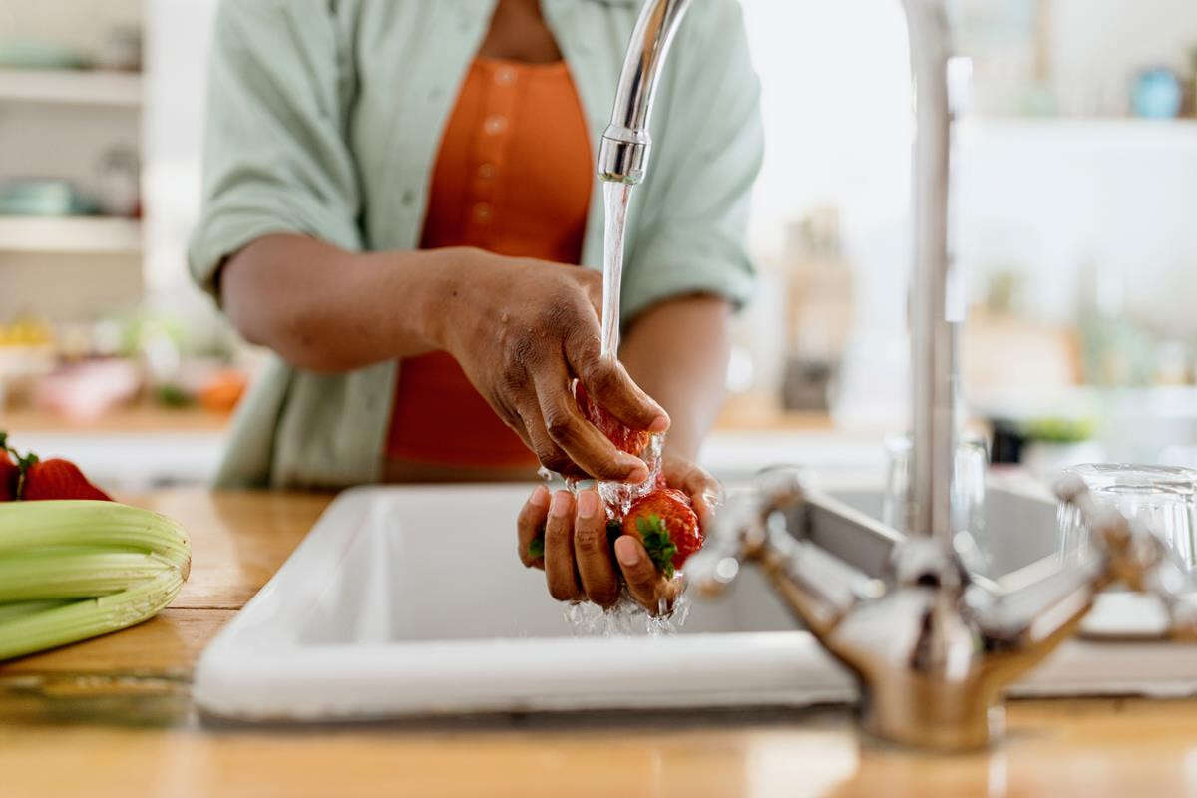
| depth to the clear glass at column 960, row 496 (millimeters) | 1015 |
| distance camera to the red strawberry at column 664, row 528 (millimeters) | 887 |
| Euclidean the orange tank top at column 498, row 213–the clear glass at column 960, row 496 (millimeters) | 420 |
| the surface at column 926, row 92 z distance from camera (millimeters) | 695 |
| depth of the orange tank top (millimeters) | 1262 |
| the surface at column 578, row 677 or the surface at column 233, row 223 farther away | surface at column 233, row 223 |
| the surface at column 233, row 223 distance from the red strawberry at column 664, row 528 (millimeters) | 403 |
